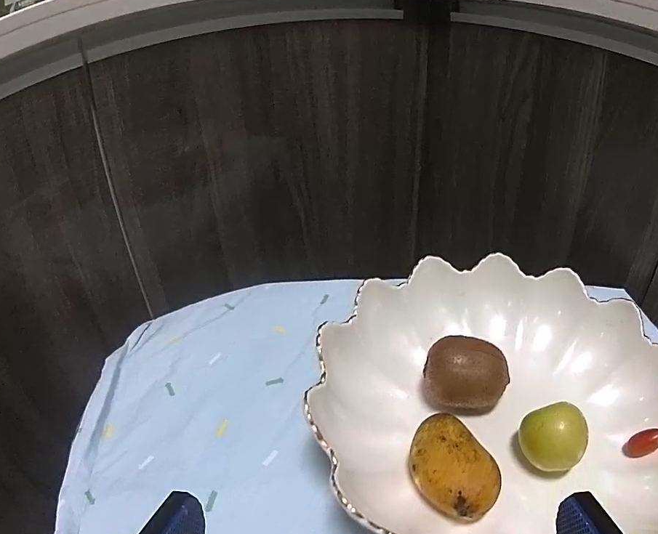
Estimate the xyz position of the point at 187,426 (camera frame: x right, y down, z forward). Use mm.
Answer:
(-111, 116, 314)

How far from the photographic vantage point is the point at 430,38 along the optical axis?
0.57m

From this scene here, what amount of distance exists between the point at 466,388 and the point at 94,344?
1.354 feet

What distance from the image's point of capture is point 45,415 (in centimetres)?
44.7

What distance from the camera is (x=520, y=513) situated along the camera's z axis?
23.0cm

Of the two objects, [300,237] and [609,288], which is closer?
[609,288]

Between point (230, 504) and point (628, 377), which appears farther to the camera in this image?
point (628, 377)

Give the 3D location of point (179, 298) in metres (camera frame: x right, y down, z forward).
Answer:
(-0.182, 0.032, 0.523)

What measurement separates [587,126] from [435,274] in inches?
10.81

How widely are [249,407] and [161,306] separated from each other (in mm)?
239

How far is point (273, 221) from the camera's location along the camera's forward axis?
0.57m

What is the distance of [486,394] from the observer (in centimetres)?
28.4

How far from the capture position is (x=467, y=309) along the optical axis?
0.36 metres

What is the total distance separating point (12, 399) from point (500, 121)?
683mm

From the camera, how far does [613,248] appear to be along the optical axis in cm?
45.2

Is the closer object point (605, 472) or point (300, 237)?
point (605, 472)

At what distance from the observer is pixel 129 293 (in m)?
0.48
